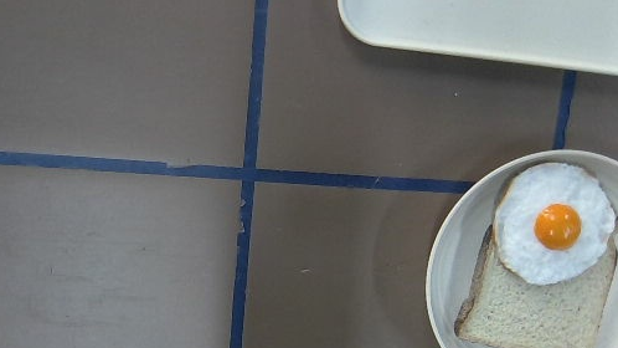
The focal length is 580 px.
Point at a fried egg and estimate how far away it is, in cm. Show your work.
Position in the image: (554, 214)
Edges: (517, 273), (588, 174)
Span in the image = √((588 − 517)² + (273 − 174)²) = 122 px
Physical span ≈ 9.0 cm
Distance from the camera = focal length × physical span / span in the image = 580 × 9.0 / 122 = 42.8 cm
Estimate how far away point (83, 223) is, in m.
0.45
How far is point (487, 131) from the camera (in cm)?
44.4
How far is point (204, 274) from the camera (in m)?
0.46
